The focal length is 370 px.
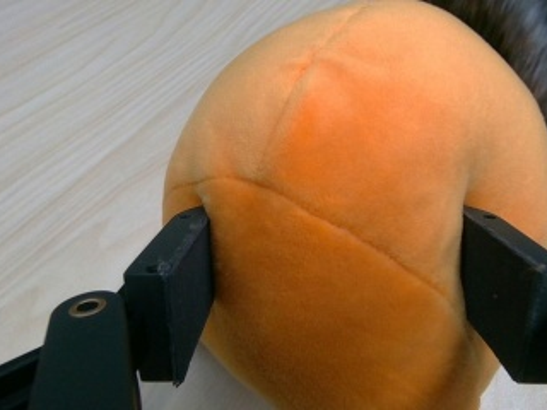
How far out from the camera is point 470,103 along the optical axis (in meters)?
0.083

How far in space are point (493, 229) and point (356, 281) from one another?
0.031 m

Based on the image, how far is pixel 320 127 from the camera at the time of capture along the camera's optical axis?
0.257 ft

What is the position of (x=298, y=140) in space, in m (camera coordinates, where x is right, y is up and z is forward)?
(0.005, 0.014, 0.079)

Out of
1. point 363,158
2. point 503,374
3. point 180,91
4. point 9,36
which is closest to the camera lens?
point 363,158

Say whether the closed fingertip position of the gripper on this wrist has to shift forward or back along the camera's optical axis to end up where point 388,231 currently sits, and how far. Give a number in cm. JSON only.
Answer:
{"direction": "back", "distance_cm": 3.5}

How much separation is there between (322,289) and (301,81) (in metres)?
0.046

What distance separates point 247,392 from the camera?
0.436ft

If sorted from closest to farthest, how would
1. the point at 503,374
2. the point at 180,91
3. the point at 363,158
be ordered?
the point at 363,158 < the point at 503,374 < the point at 180,91

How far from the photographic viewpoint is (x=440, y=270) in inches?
3.13

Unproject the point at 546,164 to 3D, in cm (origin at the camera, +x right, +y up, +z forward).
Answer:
(7.5, 1.1, 9.6)

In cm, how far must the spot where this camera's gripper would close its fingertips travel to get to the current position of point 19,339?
12.8

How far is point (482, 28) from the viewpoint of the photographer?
0.137 m

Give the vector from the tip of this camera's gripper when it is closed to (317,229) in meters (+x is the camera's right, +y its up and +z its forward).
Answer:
(-0.009, 0.001, -0.034)

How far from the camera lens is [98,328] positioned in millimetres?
59

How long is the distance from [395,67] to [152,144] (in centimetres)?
16.0

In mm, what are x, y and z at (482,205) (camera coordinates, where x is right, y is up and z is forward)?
(53, 0, 90)

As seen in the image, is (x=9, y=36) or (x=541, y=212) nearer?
(x=541, y=212)

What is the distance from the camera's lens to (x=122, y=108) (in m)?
0.229

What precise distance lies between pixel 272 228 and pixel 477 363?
0.059 m

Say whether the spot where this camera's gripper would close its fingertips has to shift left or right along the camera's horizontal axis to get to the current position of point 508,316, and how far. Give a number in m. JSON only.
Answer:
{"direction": "right", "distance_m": 0.028}

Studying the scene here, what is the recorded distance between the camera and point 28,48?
272 mm

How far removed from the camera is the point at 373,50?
8.2cm

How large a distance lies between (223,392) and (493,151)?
4.59 inches

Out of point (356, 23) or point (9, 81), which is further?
point (9, 81)

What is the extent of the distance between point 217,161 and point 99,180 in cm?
13.1

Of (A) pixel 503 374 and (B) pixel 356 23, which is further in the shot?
(A) pixel 503 374
